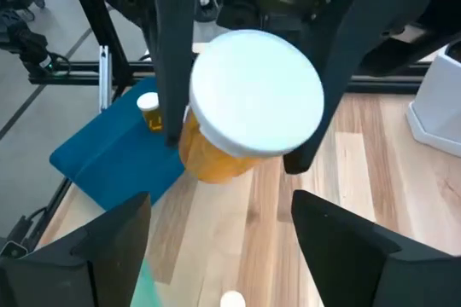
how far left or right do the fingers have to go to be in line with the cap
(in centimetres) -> 1.0 cm right
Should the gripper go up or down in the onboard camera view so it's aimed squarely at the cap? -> up
